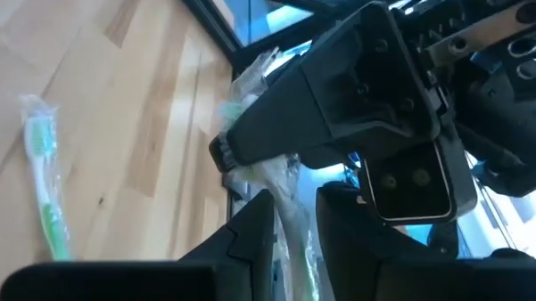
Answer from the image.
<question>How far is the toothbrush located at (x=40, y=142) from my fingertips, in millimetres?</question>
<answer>Around 220 millimetres to the toothbrush located at (x=40, y=142).</answer>
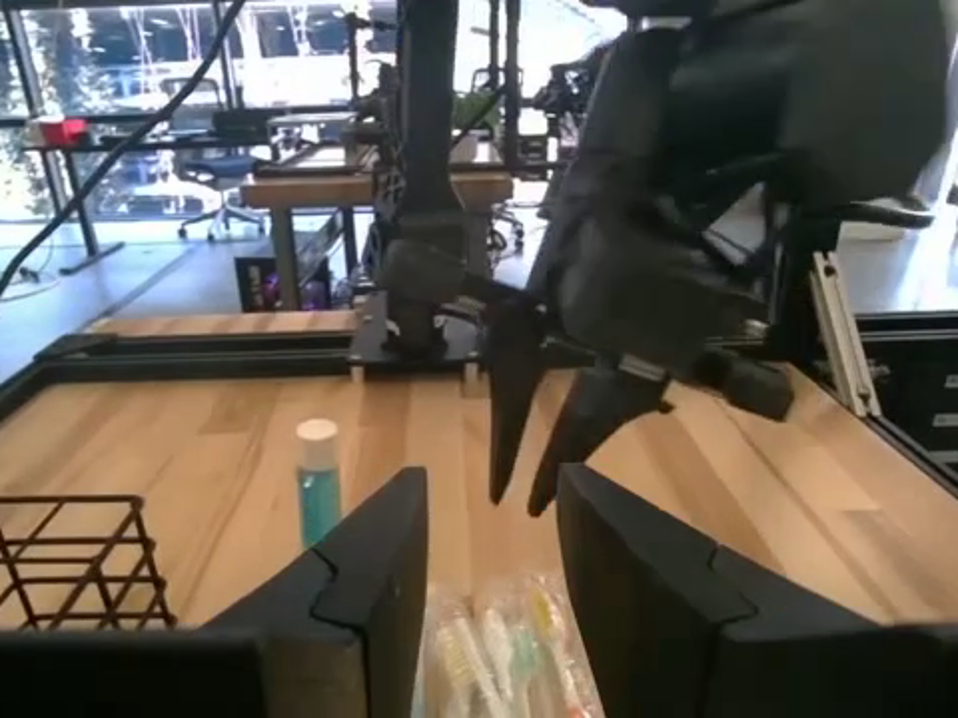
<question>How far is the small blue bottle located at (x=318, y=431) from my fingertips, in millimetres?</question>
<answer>Around 249 millimetres to the small blue bottle located at (x=318, y=431).</answer>
